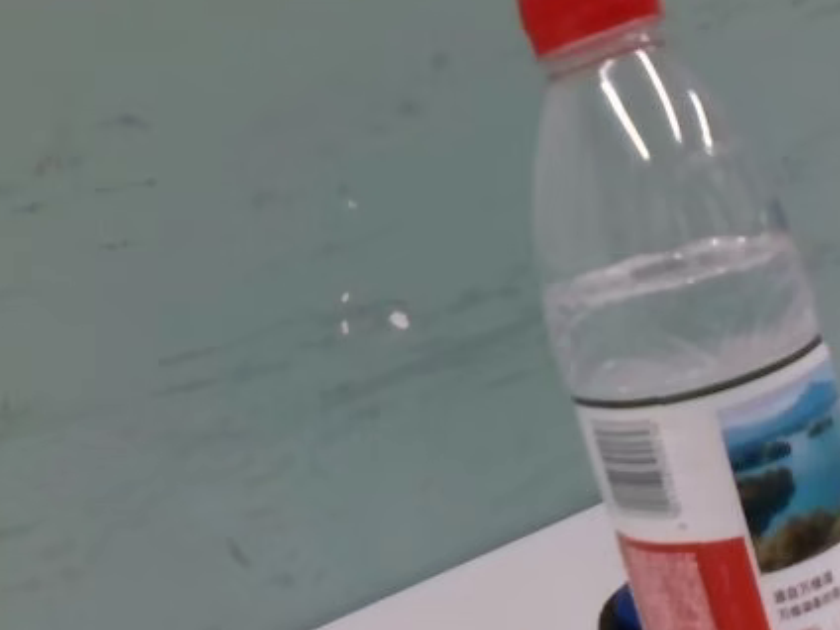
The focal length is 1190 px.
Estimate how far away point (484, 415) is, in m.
0.585
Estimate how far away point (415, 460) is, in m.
0.574
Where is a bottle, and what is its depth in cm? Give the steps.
Position in the image: (694, 359)
Edge pixels: (567, 382), (813, 306)
Size in the image = √((813 - 567)² + (382 - 306)²) = 257 px
Real size ≈ 6.1 cm
Distance = focal length × real size / size in the image = 1190 × 6.1 / 257 = 28.2 cm
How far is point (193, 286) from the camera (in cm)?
52.4
